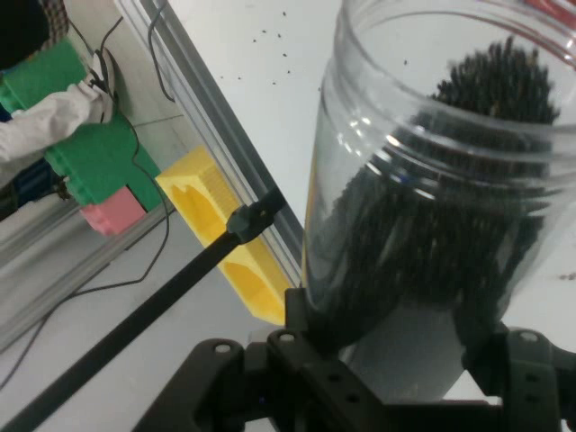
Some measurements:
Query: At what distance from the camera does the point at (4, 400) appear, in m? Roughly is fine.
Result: Approximately 1.51m.
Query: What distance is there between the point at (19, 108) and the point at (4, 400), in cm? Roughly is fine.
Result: Approximately 92cm.
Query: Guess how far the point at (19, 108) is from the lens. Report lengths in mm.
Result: Approximately 1813mm.
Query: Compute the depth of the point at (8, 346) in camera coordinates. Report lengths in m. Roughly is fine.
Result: Approximately 1.75m.
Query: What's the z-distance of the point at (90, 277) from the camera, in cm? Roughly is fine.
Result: Approximately 188cm.
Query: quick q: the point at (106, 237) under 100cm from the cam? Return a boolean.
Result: False
